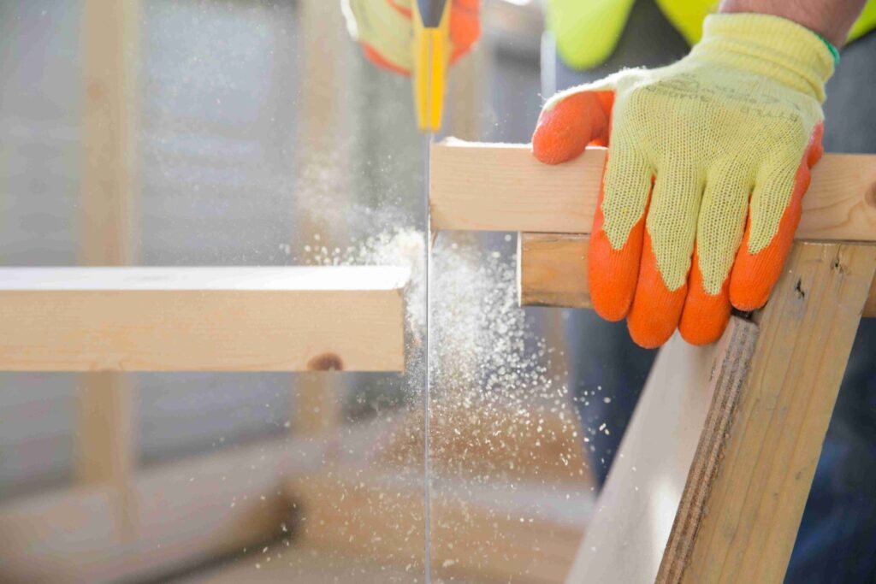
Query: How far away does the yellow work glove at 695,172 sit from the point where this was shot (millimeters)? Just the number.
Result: 421
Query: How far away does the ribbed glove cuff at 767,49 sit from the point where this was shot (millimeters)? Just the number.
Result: 504
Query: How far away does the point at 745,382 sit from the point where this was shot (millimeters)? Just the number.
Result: 413
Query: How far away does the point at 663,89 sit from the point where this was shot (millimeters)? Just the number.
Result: 432
